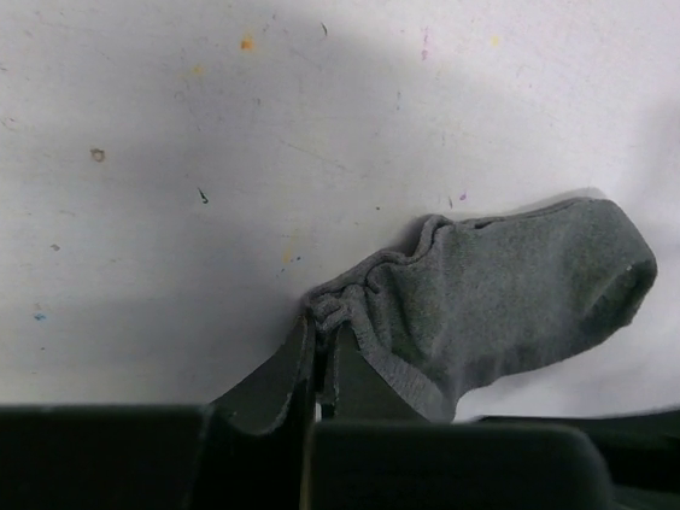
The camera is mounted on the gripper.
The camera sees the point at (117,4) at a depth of 0.099m.
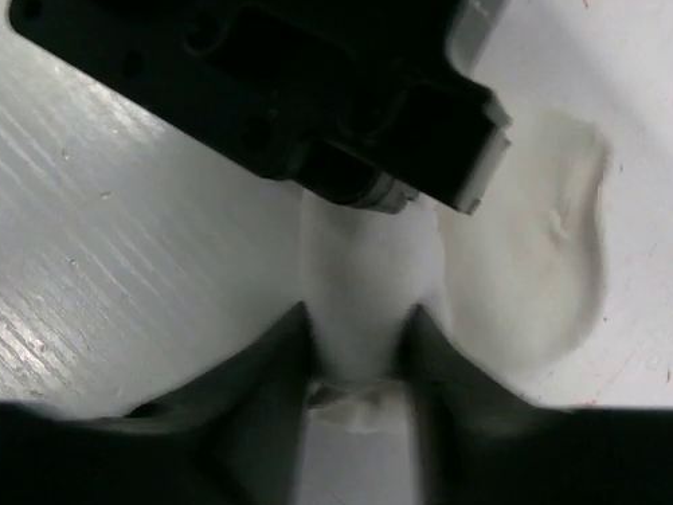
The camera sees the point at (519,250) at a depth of 0.169m.
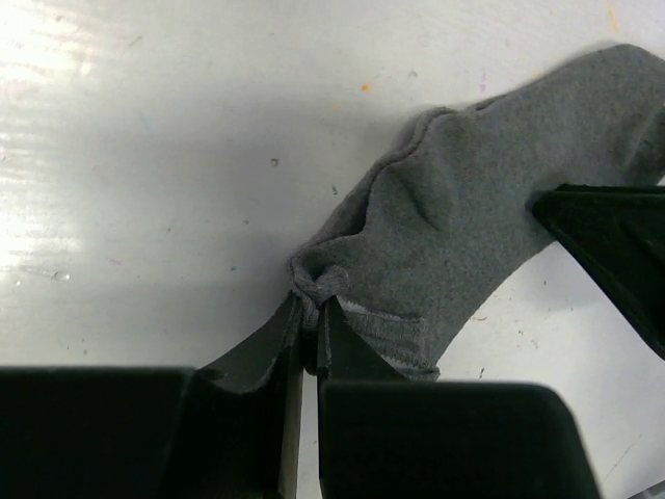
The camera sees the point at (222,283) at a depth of 0.146m.
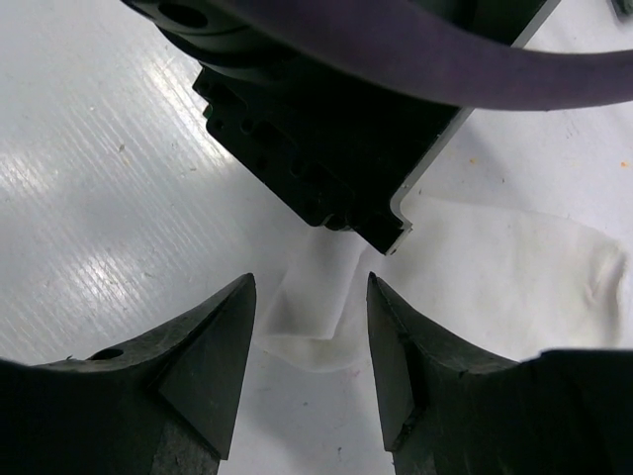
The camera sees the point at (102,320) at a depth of 0.177m.
